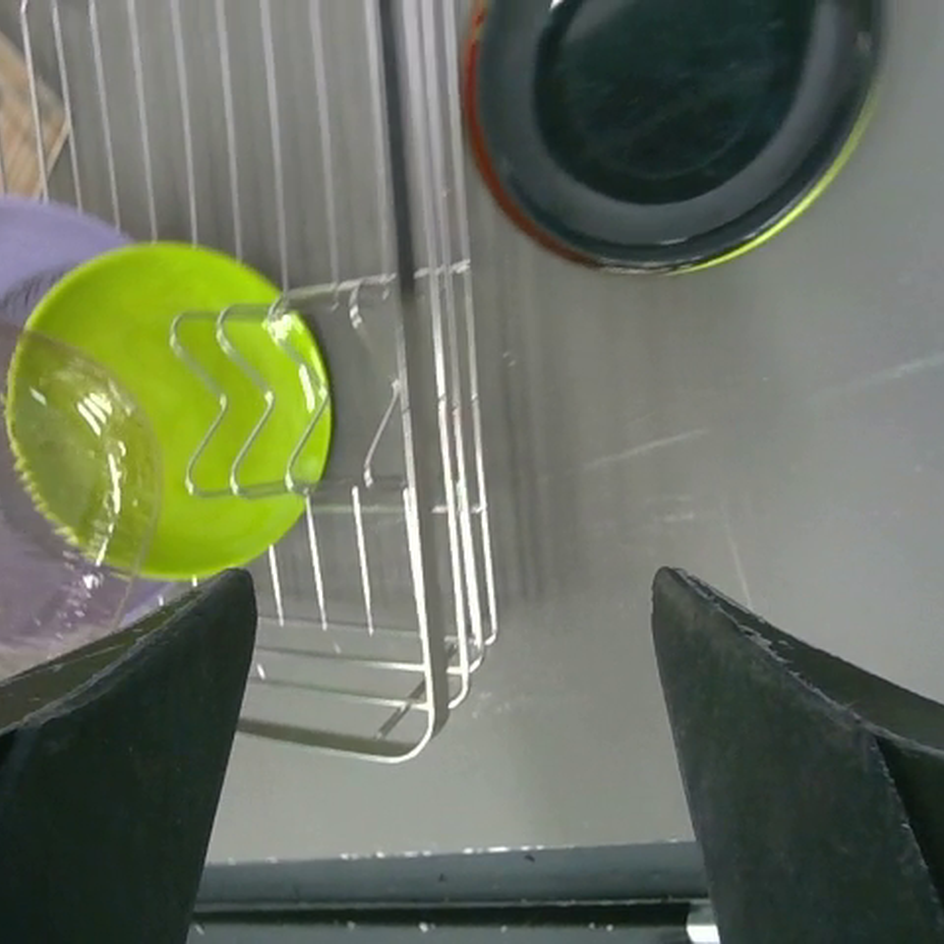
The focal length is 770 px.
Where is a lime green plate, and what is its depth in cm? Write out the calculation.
Position in the image: (115, 305)
Edges: (131, 246), (269, 545)
Span in the image = √((269 − 131)² + (545 − 246)²) = 329 px
Real span ≈ 14.9 cm
Depth = focal length × real span ÷ span in the image = 770 × 14.9 ÷ 329 = 34.9 cm
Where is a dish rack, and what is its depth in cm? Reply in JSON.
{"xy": [272, 132], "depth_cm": 40.7}
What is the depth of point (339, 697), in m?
0.434
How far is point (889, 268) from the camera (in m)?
0.290
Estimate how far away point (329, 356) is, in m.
0.409
